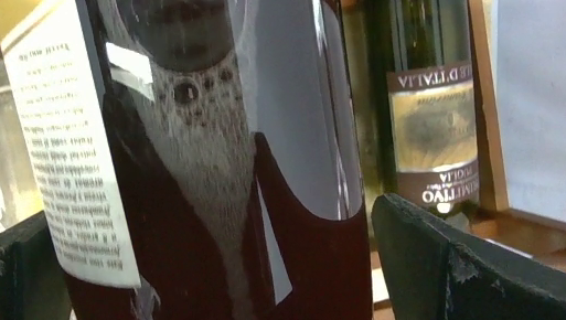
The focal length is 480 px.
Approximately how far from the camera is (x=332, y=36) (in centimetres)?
9.5

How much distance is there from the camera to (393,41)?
0.350 m

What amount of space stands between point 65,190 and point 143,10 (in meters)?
0.037

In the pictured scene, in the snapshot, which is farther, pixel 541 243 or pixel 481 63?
pixel 481 63

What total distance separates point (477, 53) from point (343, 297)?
0.349 metres

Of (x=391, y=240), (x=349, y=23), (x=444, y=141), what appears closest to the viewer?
(x=391, y=240)

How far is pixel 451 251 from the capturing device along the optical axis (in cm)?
10.2

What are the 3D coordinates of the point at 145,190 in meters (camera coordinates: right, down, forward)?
(-0.024, 0.005, 0.081)

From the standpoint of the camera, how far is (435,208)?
0.364 meters

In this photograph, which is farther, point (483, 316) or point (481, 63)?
point (481, 63)

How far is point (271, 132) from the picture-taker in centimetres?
8.5

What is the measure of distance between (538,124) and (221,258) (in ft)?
1.482

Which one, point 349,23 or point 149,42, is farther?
point 349,23

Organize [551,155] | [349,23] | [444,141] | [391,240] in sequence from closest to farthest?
[391,240]
[444,141]
[349,23]
[551,155]

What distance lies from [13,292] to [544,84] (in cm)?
47.2

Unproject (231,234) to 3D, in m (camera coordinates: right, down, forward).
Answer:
(-0.009, 0.013, 0.085)

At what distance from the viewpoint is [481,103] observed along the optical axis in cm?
40.0

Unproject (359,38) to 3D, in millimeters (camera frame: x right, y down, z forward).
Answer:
(58, -95, 379)

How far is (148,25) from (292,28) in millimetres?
25

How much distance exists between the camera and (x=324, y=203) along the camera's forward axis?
0.307 ft

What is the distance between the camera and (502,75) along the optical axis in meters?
0.481

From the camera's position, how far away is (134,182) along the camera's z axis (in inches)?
3.19

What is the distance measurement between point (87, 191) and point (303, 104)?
0.042 metres
